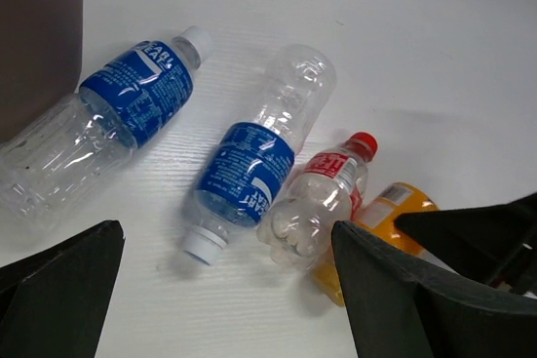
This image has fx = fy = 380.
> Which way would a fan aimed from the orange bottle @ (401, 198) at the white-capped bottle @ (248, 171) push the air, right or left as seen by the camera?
left
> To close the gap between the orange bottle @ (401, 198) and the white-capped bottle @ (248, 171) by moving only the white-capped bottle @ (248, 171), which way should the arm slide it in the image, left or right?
right
